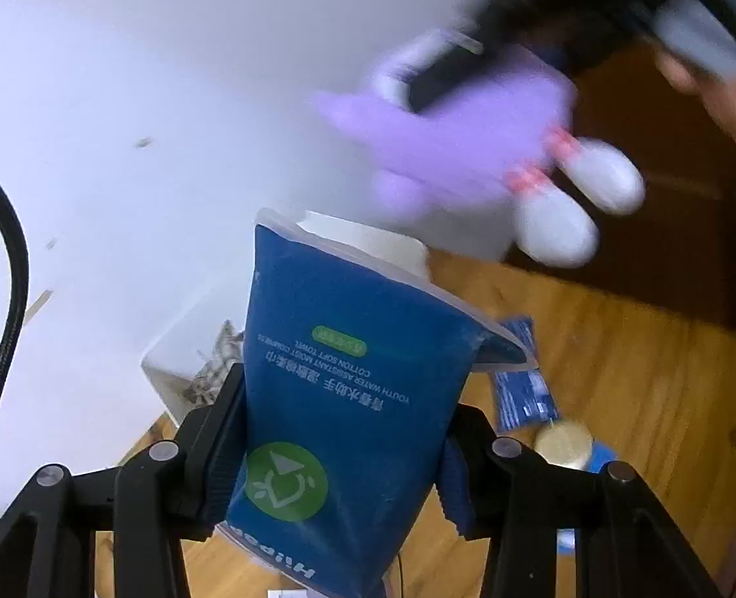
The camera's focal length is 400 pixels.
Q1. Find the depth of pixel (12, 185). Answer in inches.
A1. 9.8 inches

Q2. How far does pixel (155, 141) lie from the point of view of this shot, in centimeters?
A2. 35.5 centimeters

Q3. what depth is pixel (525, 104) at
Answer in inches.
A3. 5.0 inches

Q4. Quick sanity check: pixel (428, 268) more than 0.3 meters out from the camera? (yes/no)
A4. Yes

